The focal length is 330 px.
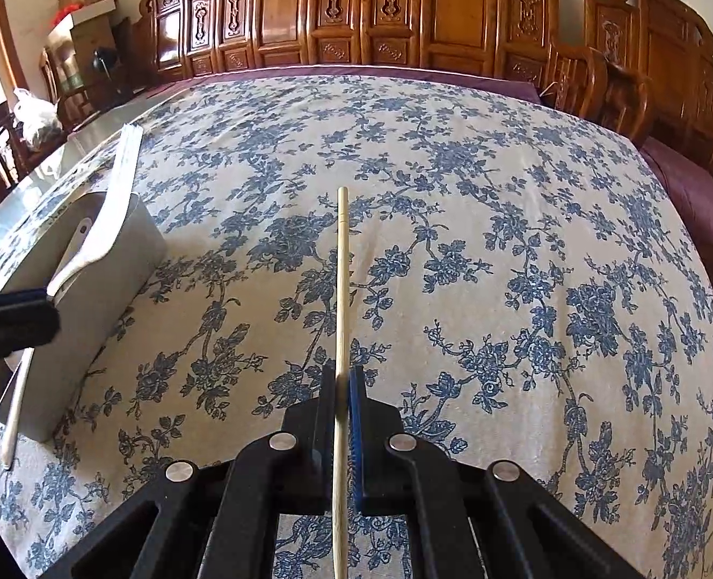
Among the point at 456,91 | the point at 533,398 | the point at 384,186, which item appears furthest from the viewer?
the point at 456,91

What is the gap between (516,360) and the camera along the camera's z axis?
0.173 meters

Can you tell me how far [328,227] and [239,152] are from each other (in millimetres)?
182

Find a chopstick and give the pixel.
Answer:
[341,310]

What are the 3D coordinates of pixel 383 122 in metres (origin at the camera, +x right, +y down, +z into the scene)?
(0.036, -0.209, 0.376)

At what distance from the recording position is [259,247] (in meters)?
0.238

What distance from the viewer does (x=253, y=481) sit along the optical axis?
0.203 feet

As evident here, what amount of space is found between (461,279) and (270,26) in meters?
1.424

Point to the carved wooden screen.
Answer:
[398, 4]

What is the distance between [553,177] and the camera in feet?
0.968

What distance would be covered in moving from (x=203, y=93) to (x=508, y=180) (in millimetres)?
643

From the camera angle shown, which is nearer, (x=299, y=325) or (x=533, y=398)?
(x=533, y=398)

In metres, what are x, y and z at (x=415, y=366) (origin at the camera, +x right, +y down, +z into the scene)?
(0.032, 0.042, 0.175)

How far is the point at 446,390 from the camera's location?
165 mm

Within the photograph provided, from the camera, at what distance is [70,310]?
155mm

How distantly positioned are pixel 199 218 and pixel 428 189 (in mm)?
206

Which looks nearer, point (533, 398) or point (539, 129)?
point (533, 398)

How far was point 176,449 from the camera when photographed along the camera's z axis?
0.476ft

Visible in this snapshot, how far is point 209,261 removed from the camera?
0.764 ft
